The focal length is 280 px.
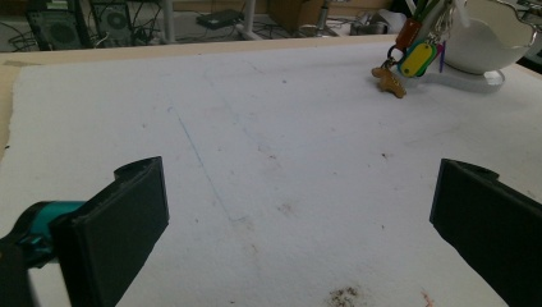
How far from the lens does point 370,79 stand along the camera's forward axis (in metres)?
0.400

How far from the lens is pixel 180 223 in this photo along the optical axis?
189 mm

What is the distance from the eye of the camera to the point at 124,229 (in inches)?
2.59

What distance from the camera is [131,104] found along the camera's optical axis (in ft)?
0.901

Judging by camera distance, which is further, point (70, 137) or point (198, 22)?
point (198, 22)

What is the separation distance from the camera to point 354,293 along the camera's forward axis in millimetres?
172

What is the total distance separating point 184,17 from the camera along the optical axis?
2158 mm

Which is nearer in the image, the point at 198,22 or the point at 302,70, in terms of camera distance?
the point at 302,70

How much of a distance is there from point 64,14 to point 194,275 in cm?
140.4

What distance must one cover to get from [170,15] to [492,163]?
1.827 metres

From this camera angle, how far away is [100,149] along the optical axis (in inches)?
8.89

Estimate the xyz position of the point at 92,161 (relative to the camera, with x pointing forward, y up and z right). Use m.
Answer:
(0.215, -0.006, -0.139)

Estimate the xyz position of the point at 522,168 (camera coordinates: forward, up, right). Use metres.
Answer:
(0.299, -0.016, 0.272)

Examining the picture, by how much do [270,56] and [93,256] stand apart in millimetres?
388

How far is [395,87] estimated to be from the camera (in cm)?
37.6

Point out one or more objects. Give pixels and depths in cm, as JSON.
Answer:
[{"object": "tags", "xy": [409, 58], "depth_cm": 36.7}, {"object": "white bowl", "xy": [486, 44], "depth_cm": 39.7}]

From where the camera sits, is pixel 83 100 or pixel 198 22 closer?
pixel 83 100

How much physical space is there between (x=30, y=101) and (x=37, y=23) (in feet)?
3.972
